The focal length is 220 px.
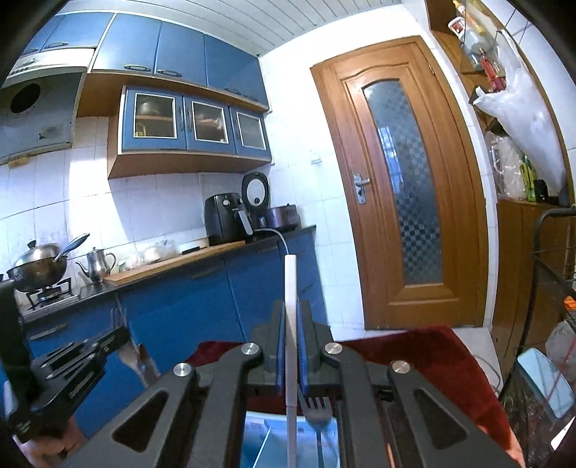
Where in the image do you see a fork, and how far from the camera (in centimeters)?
[316, 409], 13.8 centimeters

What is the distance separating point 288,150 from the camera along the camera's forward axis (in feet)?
4.858

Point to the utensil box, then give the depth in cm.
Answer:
(259,432), 15.9 cm

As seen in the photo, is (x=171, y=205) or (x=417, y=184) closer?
(x=417, y=184)

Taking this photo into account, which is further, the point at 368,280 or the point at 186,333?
the point at 368,280

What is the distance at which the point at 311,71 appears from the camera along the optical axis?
1.196 meters

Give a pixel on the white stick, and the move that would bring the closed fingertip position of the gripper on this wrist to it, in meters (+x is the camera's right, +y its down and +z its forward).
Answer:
(291,288), offset (0.000, -0.014, -0.003)

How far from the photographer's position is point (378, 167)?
116.5 centimetres

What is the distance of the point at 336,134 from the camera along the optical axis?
1.245 meters

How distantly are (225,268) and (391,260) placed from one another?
3.145 feet

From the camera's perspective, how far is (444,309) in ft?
3.590

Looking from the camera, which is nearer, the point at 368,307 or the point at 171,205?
the point at 171,205

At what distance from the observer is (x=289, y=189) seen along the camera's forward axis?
5.091 ft

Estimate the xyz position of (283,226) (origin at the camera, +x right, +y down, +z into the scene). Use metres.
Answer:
(-0.032, -0.145, 1.373)

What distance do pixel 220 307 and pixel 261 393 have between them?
0.849 m

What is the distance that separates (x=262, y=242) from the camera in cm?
110.1

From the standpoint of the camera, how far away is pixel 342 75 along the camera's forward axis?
3.607ft

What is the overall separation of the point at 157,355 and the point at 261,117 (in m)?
1.660

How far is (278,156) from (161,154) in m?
0.884

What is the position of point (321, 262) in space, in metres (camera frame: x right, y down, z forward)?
(0.232, 0.086, 1.544)
